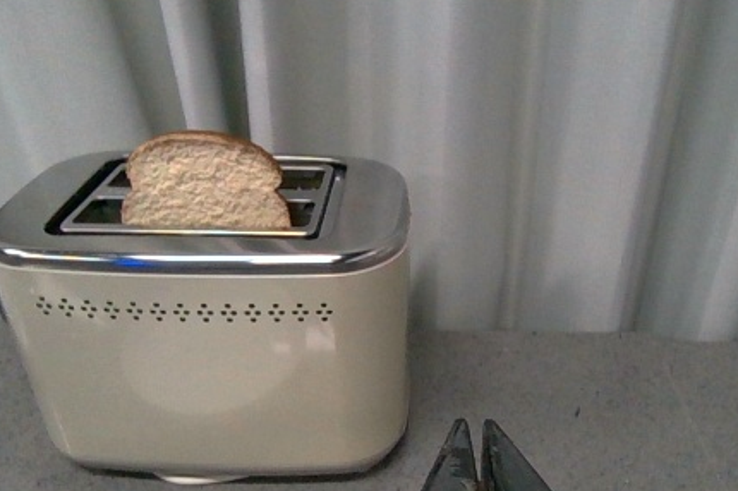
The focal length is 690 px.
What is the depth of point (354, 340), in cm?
39.7
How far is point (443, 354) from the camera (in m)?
0.59
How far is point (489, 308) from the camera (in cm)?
65.0
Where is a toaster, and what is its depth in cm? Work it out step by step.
Position in the image: (191, 354)
Edge pixels: (5, 316), (407, 319)
Apparent size = √((407 - 5)² + (319 - 316)²) = 402 px
Physical size ≈ 23.7 cm
Distance from the camera = focal length × physical size / apparent size = 690 × 23.7 / 402 = 40.7 cm
